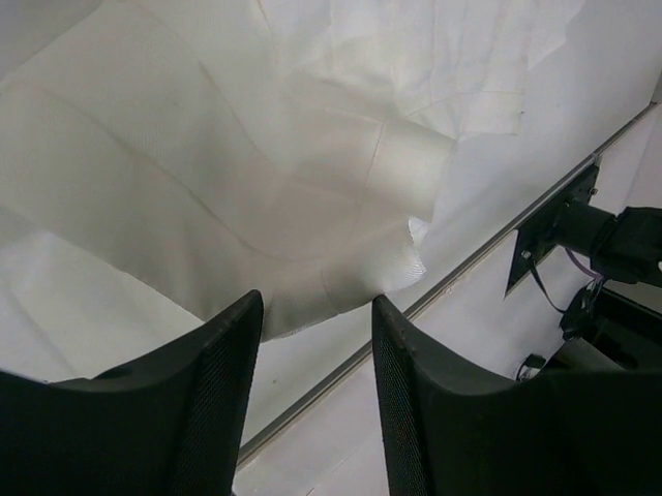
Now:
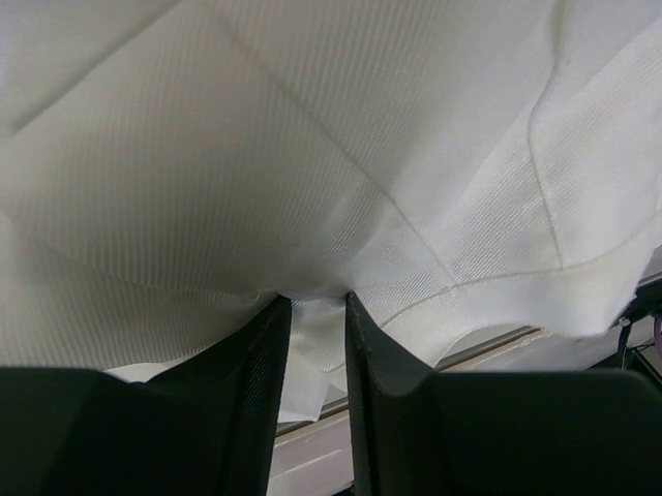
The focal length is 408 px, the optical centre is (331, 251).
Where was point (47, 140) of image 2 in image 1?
[91, 214]
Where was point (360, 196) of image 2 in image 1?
[240, 204]
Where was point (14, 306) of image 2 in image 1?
[89, 307]
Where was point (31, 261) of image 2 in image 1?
[93, 278]
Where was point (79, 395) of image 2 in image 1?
on the gripper
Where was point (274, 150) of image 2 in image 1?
[186, 192]
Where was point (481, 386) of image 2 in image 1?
on the gripper
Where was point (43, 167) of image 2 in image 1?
[92, 226]
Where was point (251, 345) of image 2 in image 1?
on the gripper
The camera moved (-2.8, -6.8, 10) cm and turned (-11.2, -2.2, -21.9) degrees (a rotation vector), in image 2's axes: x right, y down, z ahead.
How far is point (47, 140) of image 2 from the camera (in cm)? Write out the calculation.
Match in image 1: (91, 214)
Lens distortion: small
Corrected for the turn = (91, 214) rotated by (11.2, 2.2, 21.9) degrees = (145, 46)
Parallax in x = 145 - 47 = 98 px
Pixels from centre = 145 - 331 = -186 px
Depth = (focal length * move right - pixels from centre * move ahead) / parallax = (408 * (-2.8) - (-186) * 10) / 98 = (-1142.4 - (-1860)) / 98 = 717.6 / 98 = 7.3 cm
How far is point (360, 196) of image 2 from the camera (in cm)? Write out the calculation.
Match in image 1: (240, 204)
Lens distortion: small
Corrected for the turn = (240, 204) rotated by (11.2, 2.2, 21.9) degrees = (292, 93)
Parallax in y = 93 - 196 = -103 px
Pixels from centre = 93 - 251 = -158 px
Depth = (focal length * move down - pixels from centre * move ahead) / parallax = (408 * (-6.8) - (-158) * 10) / (-103) = (-2774.4 - (-1580)) / (-103) = -1194.4 / (-103) = 11.6 cm
